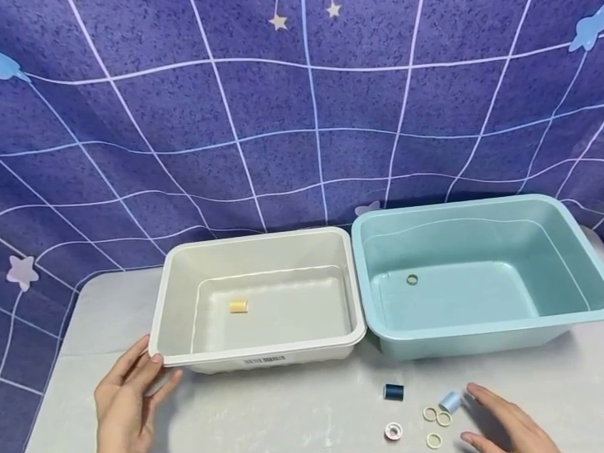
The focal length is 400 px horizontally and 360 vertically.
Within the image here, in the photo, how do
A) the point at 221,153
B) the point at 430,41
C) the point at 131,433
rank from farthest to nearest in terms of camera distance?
1. the point at 221,153
2. the point at 131,433
3. the point at 430,41

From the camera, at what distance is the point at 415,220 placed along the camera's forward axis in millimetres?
645

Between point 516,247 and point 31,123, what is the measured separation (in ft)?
2.409

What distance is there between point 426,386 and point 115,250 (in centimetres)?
59.3

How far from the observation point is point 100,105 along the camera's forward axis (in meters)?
0.447

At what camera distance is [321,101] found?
471mm

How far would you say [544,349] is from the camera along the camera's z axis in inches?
23.24

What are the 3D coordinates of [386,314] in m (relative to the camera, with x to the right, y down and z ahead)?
(0.144, 0.165, 0.656)

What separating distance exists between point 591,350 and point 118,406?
66.6 centimetres

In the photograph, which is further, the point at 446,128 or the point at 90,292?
the point at 90,292

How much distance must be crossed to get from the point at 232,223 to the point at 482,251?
0.447m

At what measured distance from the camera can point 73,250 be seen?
0.738 meters

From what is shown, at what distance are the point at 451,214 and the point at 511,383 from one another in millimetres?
304

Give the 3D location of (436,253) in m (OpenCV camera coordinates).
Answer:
(0.247, 0.055, 0.710)

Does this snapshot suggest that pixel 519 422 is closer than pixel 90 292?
Yes

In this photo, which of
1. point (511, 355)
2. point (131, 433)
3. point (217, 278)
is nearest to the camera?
point (131, 433)

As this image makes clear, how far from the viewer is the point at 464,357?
602 millimetres

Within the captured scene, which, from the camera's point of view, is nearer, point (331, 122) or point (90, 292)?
point (331, 122)

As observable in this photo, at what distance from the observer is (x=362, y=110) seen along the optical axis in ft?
1.556

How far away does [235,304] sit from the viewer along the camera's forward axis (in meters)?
0.696

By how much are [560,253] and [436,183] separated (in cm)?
21.6

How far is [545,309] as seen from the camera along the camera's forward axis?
0.619 metres

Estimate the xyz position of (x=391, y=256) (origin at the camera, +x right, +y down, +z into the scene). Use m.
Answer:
(0.158, 0.058, 0.690)
